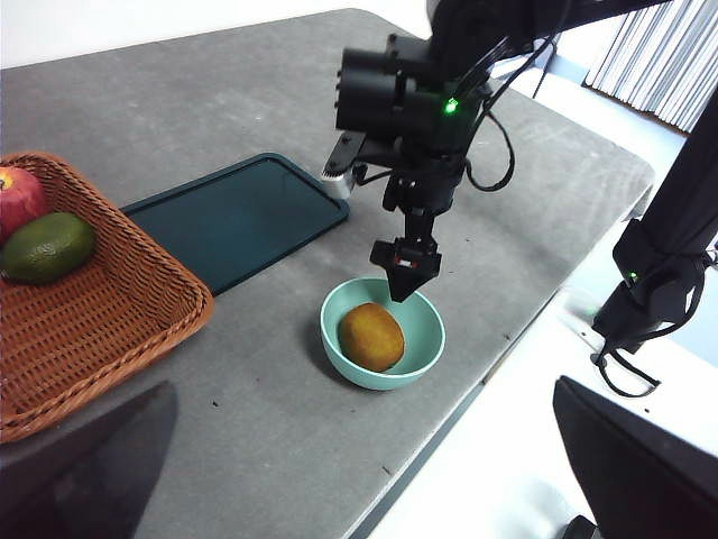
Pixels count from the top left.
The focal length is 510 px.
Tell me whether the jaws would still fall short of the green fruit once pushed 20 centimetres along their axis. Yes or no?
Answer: Yes
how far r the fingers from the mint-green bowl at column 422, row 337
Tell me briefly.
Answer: Estimated at 38.8 centimetres.
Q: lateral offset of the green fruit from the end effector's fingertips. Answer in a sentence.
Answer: It comes to 28.7 centimetres to the left.
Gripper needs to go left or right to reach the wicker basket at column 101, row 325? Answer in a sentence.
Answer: I'd say left.
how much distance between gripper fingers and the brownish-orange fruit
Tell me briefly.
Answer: 35.7 centimetres, roughly.
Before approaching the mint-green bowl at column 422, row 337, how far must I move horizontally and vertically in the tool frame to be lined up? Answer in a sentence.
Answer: Go 5.3 centimetres to the right and 16.9 centimetres down.
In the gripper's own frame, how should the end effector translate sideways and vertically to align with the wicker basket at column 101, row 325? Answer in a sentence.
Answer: To center the wicker basket at column 101, row 325 on the tool axis, the gripper moves 24.3 centimetres to the left and 13.8 centimetres down.
